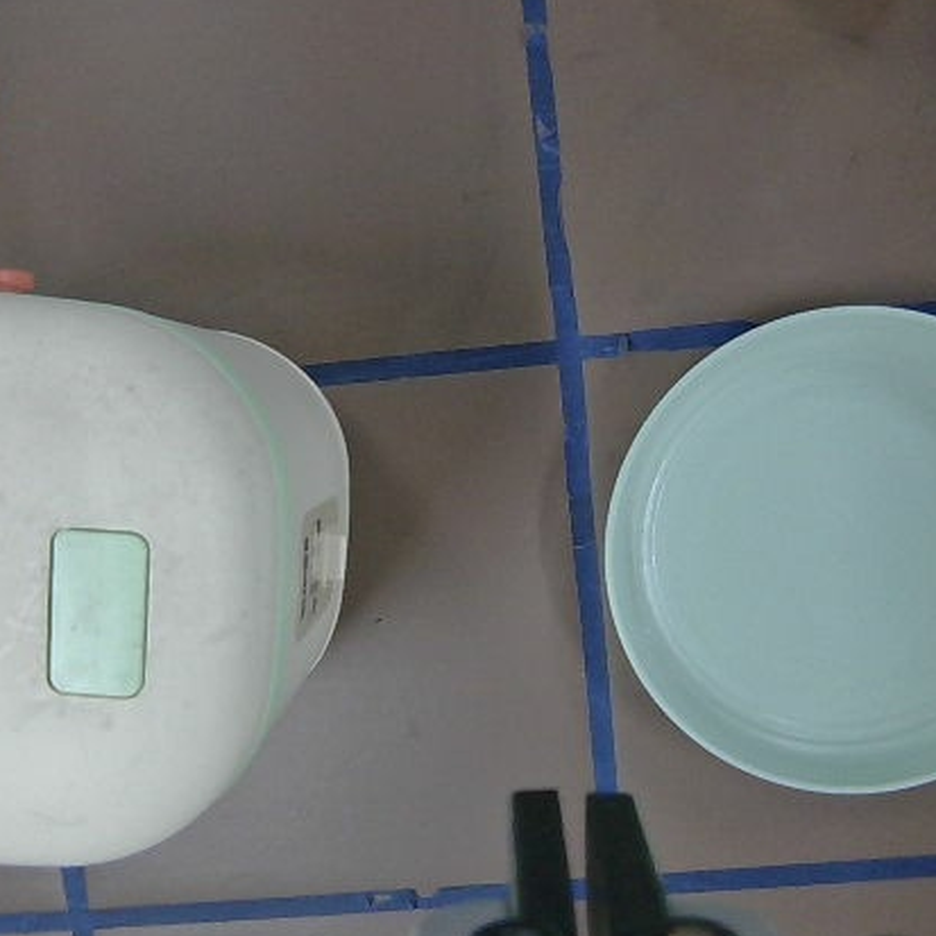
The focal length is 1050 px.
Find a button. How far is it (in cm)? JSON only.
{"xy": [96, 567], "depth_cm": 27.7}
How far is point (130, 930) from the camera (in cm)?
48.5
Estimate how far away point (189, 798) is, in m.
0.293
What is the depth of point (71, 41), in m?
0.450
